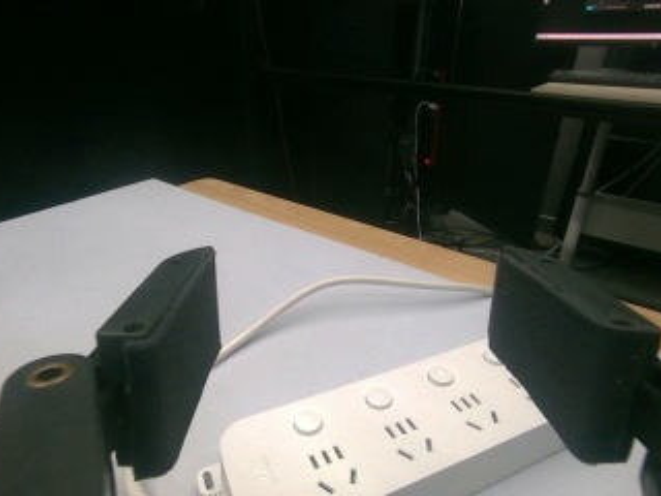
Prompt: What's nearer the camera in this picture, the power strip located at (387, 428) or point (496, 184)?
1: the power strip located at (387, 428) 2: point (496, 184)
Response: 1

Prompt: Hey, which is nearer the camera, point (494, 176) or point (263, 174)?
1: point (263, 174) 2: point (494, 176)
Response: 1

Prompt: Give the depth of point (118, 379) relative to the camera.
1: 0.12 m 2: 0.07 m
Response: 2

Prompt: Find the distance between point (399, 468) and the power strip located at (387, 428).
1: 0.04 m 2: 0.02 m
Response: 2

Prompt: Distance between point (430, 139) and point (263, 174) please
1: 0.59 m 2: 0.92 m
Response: 2

